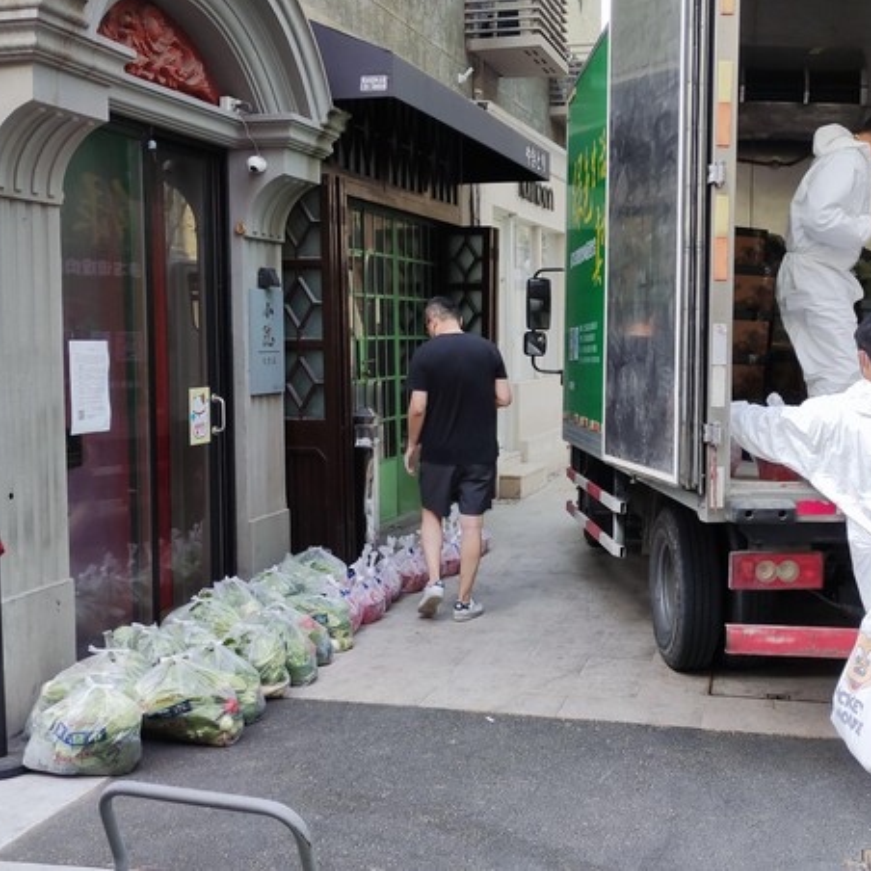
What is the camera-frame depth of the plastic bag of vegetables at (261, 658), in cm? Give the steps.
Edge pixels: (239, 621), (288, 688)
Real size across the line of sight ≈ 39.5 cm
Size in pixels = sqrt((288 - 239)^2 + (688 - 621)^2) = 83 px
Focal length ≈ 1100 px
Distance = focal length * real size / size in pixels = 1100 * 39.5 / 83 = 523.5 cm
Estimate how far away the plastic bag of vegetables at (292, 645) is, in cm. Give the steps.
Edge pixels: (279, 606), (310, 684)
Real size across the line of sight ≈ 41.6 cm
Size in pixels = sqrt((310 - 279)^2 + (684 - 606)^2) = 84 px
Distance = focal length * real size / size in pixels = 1100 * 41.6 / 84 = 544.8 cm
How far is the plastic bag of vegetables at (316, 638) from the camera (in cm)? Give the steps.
Edge pixels: (300, 611), (328, 665)
Real size across the line of sight ≈ 31.9 cm
Size in pixels = sqrt((328 - 300)^2 + (665 - 611)^2) = 61 px
Distance = focal length * real size / size in pixels = 1100 * 31.9 / 61 = 575.2 cm
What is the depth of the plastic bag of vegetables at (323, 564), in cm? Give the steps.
Edge pixels: (293, 555), (347, 578)
Real size across the line of sight ≈ 36.3 cm
Size in pixels = sqrt((347 - 293)^2 + (578 - 555)^2) = 59 px
Distance = focal length * real size / size in pixels = 1100 * 36.3 / 59 = 676.8 cm
